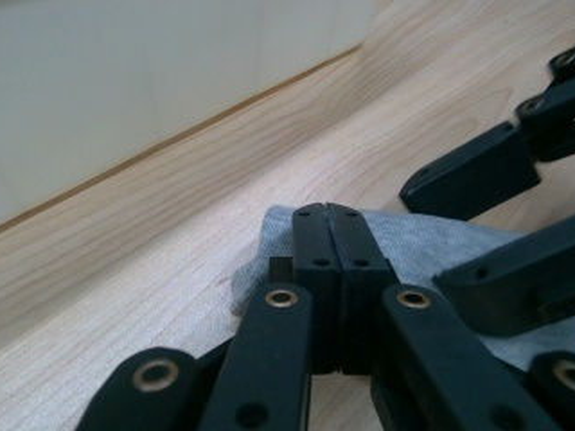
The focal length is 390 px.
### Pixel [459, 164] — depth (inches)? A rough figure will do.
5

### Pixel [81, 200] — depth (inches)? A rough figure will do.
6

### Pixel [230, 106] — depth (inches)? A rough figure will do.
7

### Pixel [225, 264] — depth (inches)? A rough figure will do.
5

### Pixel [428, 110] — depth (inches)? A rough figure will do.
8

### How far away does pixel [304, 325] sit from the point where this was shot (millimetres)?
61

